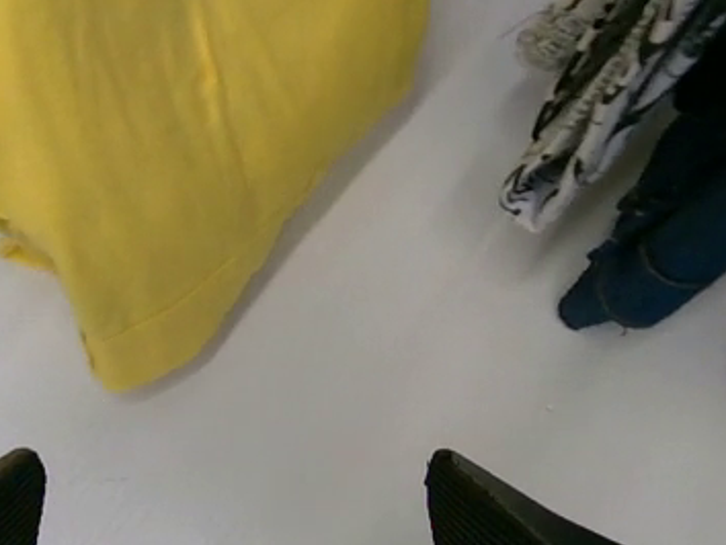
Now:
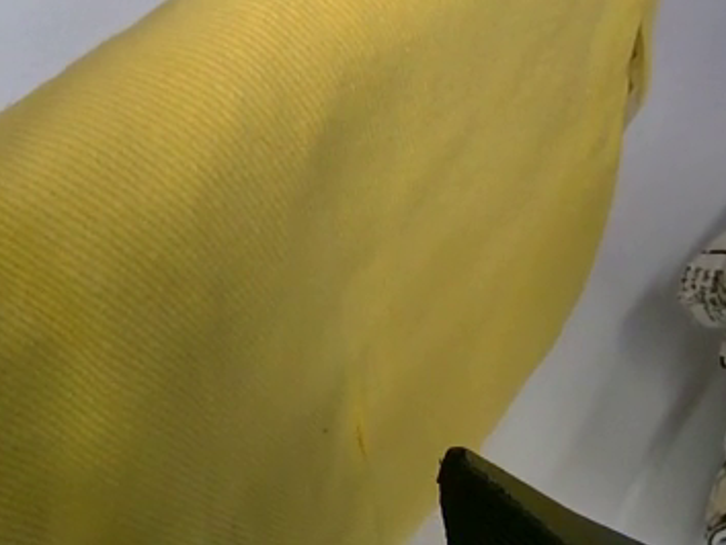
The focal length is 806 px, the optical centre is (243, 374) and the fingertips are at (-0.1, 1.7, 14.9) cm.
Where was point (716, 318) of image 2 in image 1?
[532, 59]
